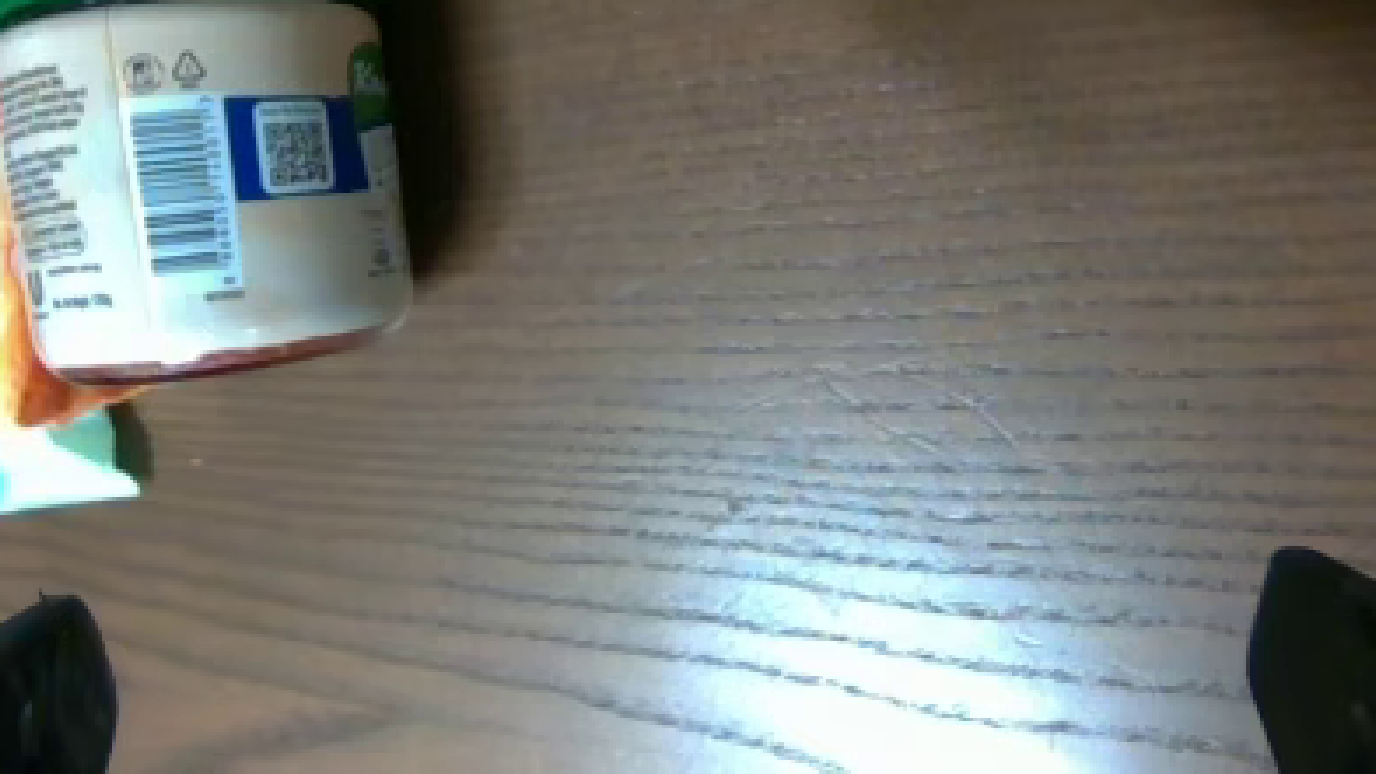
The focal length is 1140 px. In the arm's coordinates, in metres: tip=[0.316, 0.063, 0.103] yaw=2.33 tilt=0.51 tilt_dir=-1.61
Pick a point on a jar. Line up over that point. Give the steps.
Jar: at (183, 64)
Going straight down, the gripper lands at: (890, 413)
Error right in the image ≈ -0.101 m
Error up in the image ≈ 0.059 m
Image right, in the arm's axes = (cos(yaw), sin(yaw)) = (cos(2.33), sin(2.33)) = (-0.688, 0.725)
Image up, in the arm's axes = (-sin(yaw), cos(yaw)) = (-0.725, -0.688)
Move = error right · image right + error up · image up = -0.101 · (-0.688, 0.725) + 0.059 · (-0.725, -0.688) = (0.027, -0.114) m
Goal = tip + move = (0.316, 0.063) + (0.027, -0.114) = (0.343, -0.051) m
Length of the move = √(0.027² + (-0.114)²) = 0.117 m
Already lined up (within 0.02 m)? 0.117 ≥ 0.02, so no
